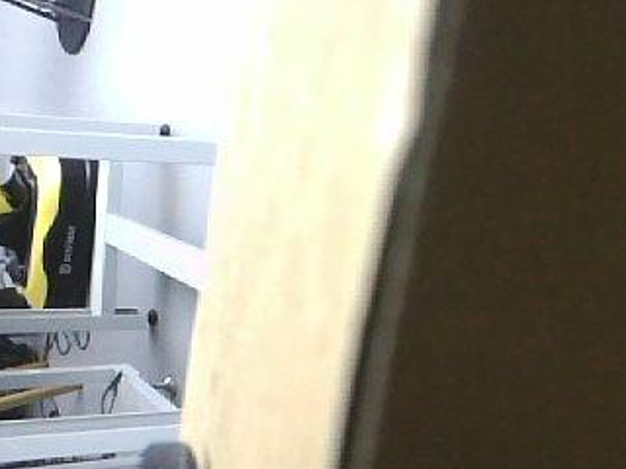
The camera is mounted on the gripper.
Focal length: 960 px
Q1. Pixel [90, 30]: less than 5.4 m from camera? True or false?
A1. True

Q2. Let me check the distance from pixel [116, 376] to pixel [108, 86]. Tell me briefly.
A2. Roughly 1.04 m.

Q3. what is distance of pixel [12, 202] to the camera
Answer in a sentence.
A3. Its depth is about 3.42 m.

Q4. Calculate the distance from pixel [59, 71] to pixel [175, 212]. Tell me briefly.
A4. roughly 1.03 m

